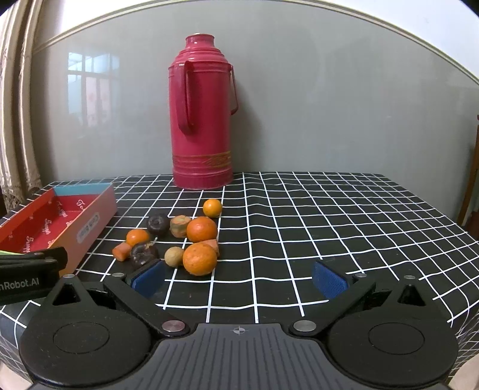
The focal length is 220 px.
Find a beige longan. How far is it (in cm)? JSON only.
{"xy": [174, 256], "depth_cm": 25.0}
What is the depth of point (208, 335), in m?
0.05
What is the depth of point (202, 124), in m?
0.43
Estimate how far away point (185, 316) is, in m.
0.19
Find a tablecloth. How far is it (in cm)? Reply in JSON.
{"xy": [329, 227], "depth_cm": 34.2}
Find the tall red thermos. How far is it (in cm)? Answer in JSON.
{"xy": [202, 114], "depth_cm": 42.3}
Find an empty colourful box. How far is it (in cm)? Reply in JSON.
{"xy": [89, 231], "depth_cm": 28.0}
